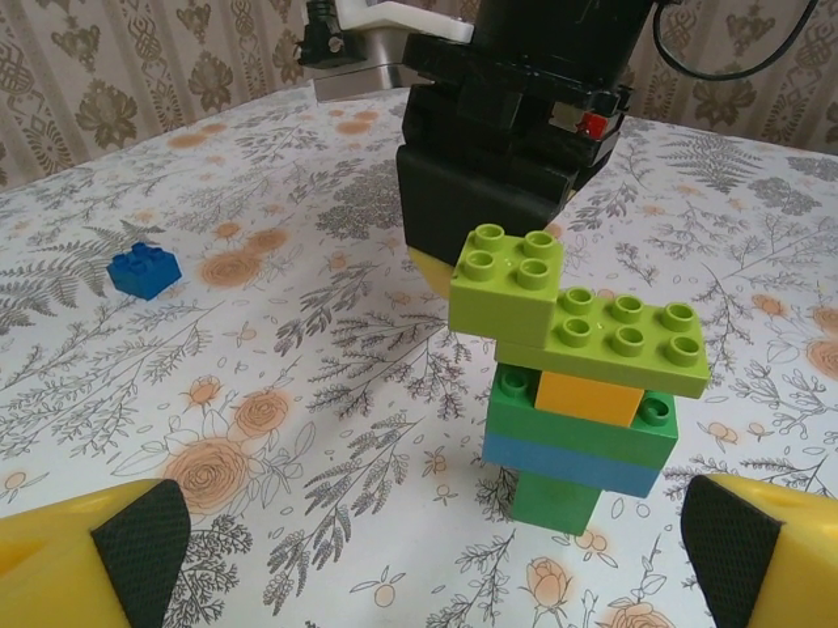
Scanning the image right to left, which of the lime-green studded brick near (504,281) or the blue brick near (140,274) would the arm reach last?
The blue brick.
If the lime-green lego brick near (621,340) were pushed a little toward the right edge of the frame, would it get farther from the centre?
Yes.
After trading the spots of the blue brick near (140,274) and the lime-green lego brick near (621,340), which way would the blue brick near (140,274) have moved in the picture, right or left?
Right.
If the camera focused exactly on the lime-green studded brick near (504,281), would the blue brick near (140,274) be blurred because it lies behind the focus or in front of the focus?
Behind the focus.
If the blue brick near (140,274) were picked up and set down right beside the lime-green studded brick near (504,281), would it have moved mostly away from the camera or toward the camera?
Toward the camera.
